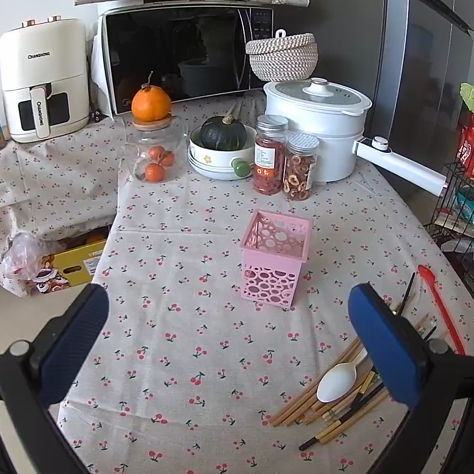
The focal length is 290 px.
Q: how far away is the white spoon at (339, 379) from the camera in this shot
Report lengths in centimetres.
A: 24.8 centimetres
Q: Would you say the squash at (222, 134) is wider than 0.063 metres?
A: yes
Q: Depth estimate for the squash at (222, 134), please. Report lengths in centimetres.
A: 57.0 centimetres
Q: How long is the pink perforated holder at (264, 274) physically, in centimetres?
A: 11.8 centimetres
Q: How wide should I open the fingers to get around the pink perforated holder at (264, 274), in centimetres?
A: 6.7 centimetres
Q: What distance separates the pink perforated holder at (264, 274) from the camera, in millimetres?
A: 331 millimetres
